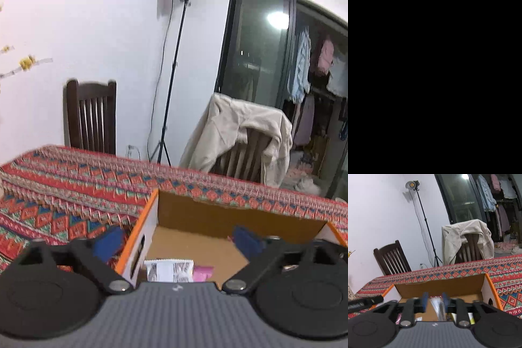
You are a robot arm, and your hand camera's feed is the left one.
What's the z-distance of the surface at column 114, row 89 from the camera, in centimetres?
96.5
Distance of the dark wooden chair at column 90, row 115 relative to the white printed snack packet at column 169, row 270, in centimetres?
80.4
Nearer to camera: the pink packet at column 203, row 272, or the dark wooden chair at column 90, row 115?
pink packet
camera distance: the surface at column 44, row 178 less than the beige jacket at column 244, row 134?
yes
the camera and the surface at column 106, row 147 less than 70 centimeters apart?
no
